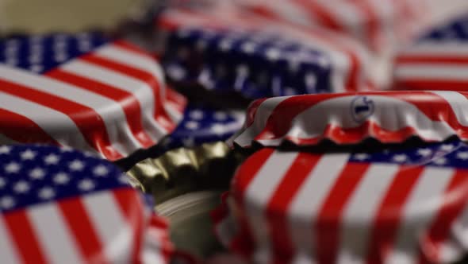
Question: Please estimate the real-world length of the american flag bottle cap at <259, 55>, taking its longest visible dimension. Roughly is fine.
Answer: Roughly 29 mm

